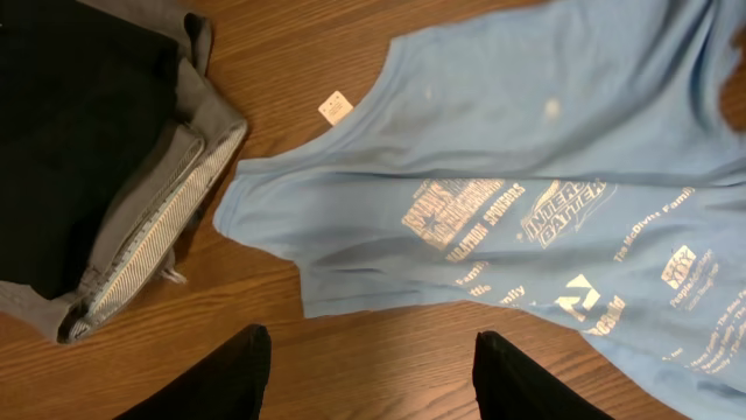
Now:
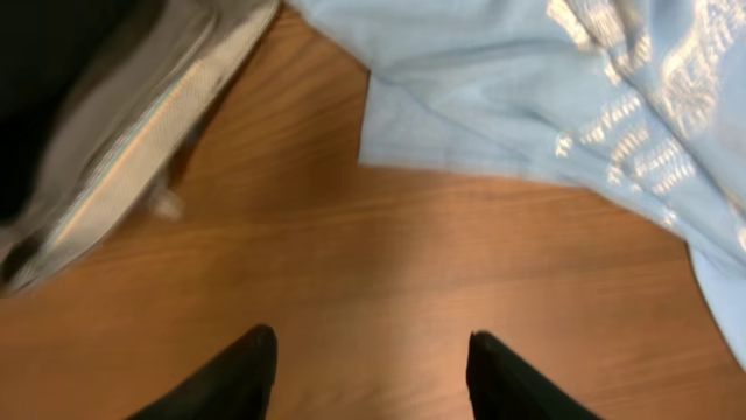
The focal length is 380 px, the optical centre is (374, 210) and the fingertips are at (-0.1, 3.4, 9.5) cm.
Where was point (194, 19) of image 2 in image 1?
[191, 144]
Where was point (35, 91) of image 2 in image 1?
[95, 199]
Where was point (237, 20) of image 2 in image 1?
[219, 140]
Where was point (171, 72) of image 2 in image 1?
[178, 178]
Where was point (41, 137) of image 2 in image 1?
[95, 228]
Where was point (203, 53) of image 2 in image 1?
[198, 163]
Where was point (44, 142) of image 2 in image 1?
[97, 232]
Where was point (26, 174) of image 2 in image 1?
[84, 254]
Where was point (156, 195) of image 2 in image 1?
[169, 264]
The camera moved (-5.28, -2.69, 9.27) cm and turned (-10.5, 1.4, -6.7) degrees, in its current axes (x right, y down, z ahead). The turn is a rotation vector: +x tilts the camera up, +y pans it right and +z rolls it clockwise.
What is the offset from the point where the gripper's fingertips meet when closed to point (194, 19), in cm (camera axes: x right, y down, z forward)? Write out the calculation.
In image 1: (191, 144)
Lens distortion: small
With the camera's turn undone = (191, 144) rotated by (10.5, -1.4, 6.7) degrees = (182, 44)
Parallax in y = 44 − 19 = 25 px
Pixels from centre = 44 − 210 = -166 px
Depth = (focal length × move down − pixels from centre × move ahead) / parallax = (380 × (-2.69) − (-166) × 9.27) / 25 = (-1022.2 − (-1538.82)) / 25 = 516.62 / 25 = 20.7 cm
Right of the camera ≈ -10.0 cm
Down from the camera ≈ -10.5 cm
From the fingertips = (right, down, depth) − fingertips = (-10.0, -10.5, 20.7) − (-0.1, 3.4, 9.5) = (-9.9, -13.9, 11.2) cm
If I closed now, would that point be between the fingertips? no
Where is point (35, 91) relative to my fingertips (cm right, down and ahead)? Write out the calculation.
In image 1: (95, 199)
Lens distortion: small
With the camera's turn undone = (95, 199) rotated by (10.5, -1.4, 6.7) degrees = (79, 92)
Parallax in x = 79 − 35 = 44 px
Pixels from centre = 79 − 374 = -295 px
Depth = (focal length × move right − pixels from centre × move ahead) / parallax = (380 × (-5.28) − (-295) × 9.27) / 44 = (-2006.4 − (-2734.65)) / 44 = 728.25 / 44 = 16.6 cm
Right of the camera ≈ -15.0 cm
Down from the camera ≈ -5.3 cm
From the fingertips = (right, down, depth) − fingertips = (-15.0, -5.3, 16.6) − (-0.1, 3.4, 9.5) = (-14.9, -8.7, 7.1) cm
If I closed now, would that point be between the fingertips? no
